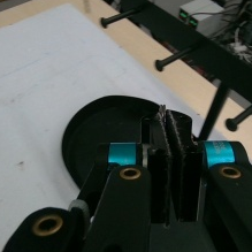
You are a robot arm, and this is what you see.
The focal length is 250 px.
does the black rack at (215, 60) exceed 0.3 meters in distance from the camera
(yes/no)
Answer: No
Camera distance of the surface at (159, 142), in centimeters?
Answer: About 9.0 centimeters
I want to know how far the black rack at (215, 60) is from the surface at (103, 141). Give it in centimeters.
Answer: About 20.7 centimeters
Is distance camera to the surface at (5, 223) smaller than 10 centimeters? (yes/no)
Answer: No
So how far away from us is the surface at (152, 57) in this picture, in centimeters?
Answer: About 45.4 centimeters
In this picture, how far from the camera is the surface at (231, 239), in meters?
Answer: About 0.060 meters
